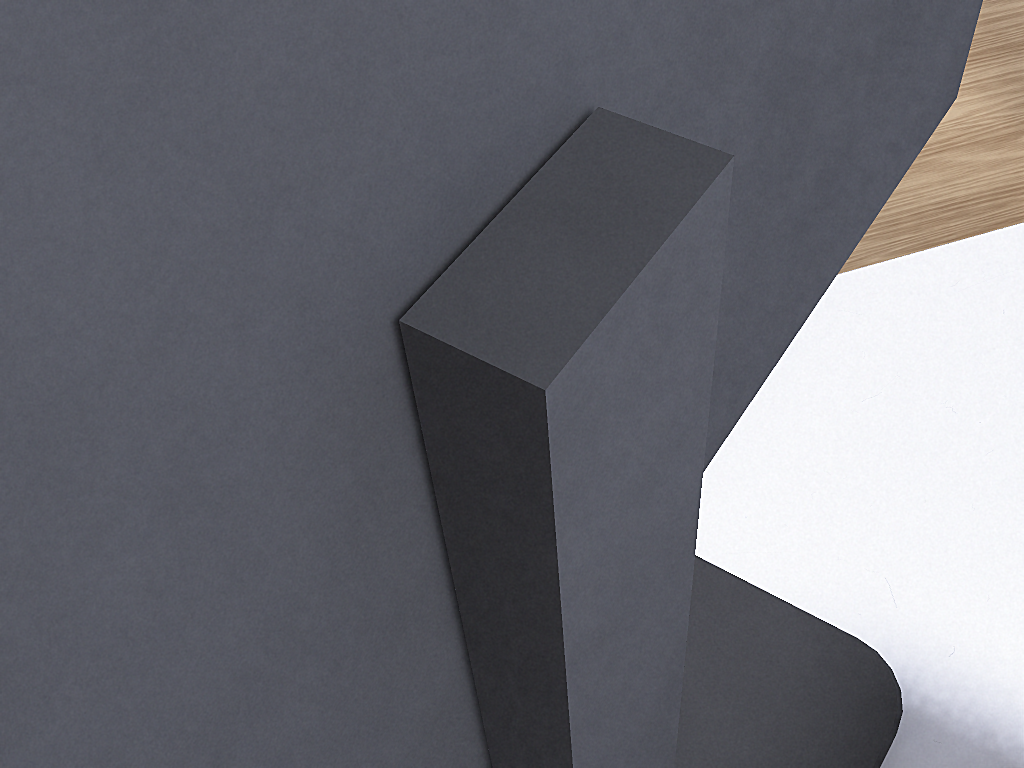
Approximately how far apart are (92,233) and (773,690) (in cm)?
34.9

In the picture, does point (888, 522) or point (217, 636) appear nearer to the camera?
point (217, 636)

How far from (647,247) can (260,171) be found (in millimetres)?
65

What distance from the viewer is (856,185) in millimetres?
391

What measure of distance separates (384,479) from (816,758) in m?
0.266

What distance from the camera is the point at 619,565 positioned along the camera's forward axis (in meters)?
0.232

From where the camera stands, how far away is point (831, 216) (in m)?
0.379

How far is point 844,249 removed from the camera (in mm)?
415

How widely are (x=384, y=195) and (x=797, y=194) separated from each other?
0.658ft

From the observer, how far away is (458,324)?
0.566ft

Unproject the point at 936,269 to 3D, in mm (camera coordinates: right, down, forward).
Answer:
(193, -52, 551)

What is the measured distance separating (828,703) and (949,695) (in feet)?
0.150

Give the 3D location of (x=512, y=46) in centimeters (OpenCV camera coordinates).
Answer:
(0.0, -4.8, 17.2)

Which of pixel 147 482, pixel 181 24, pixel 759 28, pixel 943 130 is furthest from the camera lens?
pixel 943 130

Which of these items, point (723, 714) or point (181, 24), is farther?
point (723, 714)

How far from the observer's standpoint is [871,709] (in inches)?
16.24

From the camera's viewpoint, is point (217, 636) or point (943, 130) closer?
point (217, 636)

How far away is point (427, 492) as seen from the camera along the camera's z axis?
0.686 feet

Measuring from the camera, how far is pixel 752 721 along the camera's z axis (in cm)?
41.3

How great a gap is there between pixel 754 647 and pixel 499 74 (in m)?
0.305

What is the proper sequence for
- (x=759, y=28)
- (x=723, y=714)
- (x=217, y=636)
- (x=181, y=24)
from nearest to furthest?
1. (x=181, y=24)
2. (x=217, y=636)
3. (x=759, y=28)
4. (x=723, y=714)

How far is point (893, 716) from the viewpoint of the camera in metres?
0.410

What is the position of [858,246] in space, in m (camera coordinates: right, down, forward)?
(0.440, -0.175, 1.537)
